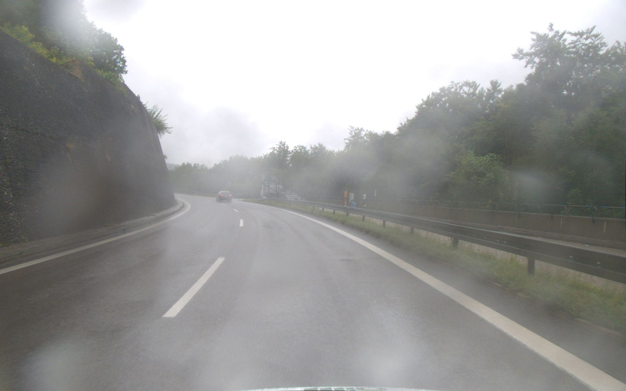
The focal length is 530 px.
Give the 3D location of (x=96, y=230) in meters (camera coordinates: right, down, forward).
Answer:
(-8.11, 1.35, 19.32)

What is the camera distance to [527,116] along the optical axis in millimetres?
46624

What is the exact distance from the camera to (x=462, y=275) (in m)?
9.89

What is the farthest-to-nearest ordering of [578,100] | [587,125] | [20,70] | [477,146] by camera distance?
[477,146] → [578,100] → [587,125] → [20,70]

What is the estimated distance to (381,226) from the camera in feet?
68.6

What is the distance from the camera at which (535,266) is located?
337 inches

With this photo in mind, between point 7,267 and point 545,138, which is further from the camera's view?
point 545,138

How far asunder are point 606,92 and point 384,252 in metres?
32.1

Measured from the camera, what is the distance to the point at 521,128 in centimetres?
4639

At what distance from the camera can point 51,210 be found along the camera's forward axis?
16161 millimetres

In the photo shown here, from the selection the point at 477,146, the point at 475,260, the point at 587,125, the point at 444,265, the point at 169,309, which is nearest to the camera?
the point at 169,309

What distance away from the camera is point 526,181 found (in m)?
38.0

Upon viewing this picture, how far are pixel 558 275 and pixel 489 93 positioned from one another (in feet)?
188

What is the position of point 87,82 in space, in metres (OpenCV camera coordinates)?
(-10.60, -4.83, 24.22)

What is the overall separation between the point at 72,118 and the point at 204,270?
13226mm

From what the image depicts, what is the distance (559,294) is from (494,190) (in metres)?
29.1

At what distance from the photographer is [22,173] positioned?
48.5 feet

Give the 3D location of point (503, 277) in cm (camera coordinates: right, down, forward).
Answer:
(307, 134, 871)

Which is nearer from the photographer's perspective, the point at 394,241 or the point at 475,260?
the point at 475,260

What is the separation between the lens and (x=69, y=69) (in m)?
24.0

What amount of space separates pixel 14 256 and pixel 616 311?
1197 cm

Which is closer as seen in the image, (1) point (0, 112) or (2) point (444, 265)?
(2) point (444, 265)

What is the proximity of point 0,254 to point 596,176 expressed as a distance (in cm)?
2895
